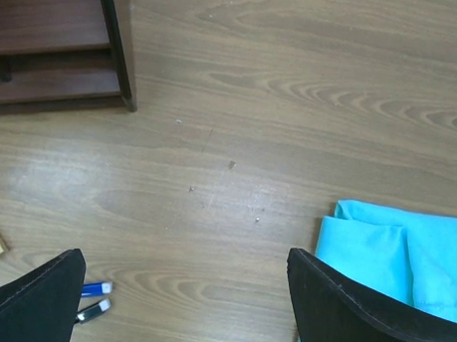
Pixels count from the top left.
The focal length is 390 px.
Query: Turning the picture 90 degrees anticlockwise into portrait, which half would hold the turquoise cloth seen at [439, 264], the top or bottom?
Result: top
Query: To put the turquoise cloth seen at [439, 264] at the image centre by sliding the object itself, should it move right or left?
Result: left
